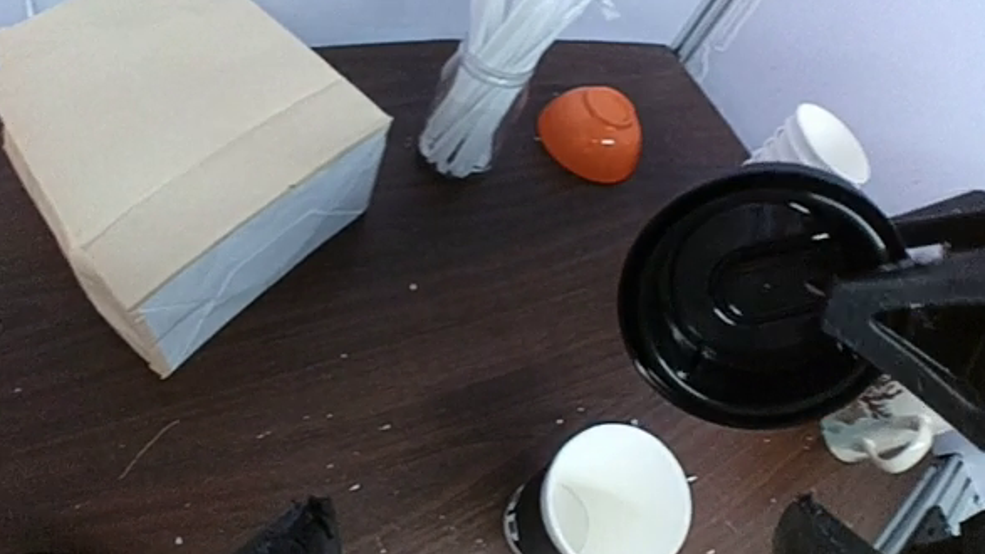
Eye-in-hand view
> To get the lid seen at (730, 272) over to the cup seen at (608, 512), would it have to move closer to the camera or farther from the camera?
farther
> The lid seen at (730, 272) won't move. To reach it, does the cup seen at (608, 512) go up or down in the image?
up
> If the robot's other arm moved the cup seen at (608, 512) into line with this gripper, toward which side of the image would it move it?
left
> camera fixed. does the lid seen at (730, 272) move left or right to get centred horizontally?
left
